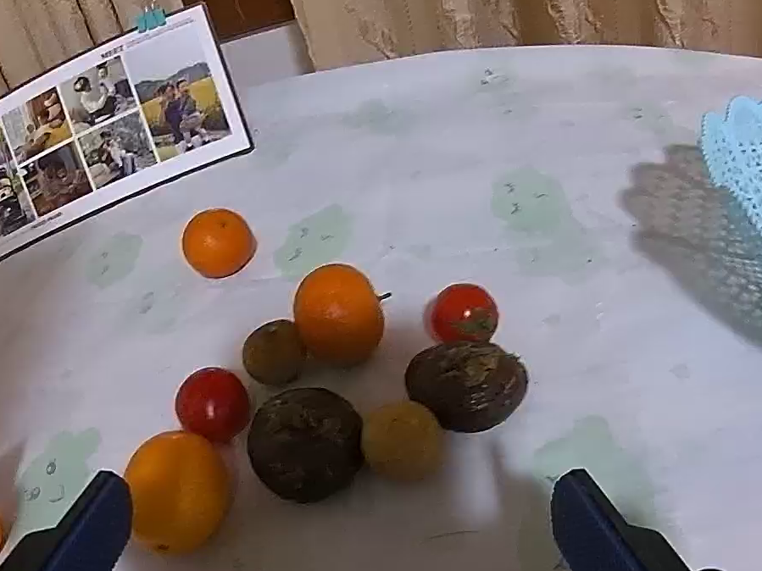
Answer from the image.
The small orange at (x=217, y=240) vs the orange fruit at (x=175, y=473), which is nearer the lens?
[1] the orange fruit [2] the small orange
Answer:
1
Can you tell whether the yellow-green fruit at (x=401, y=435) is broader than 4.3 centimetres?
[1] No [2] Yes
Answer:
1
Give me the width of the small orange at (x=217, y=240), please.
[1] 3.8 centimetres [2] 7.9 centimetres [3] 16.3 centimetres [4] 33.5 centimetres
Answer:
1
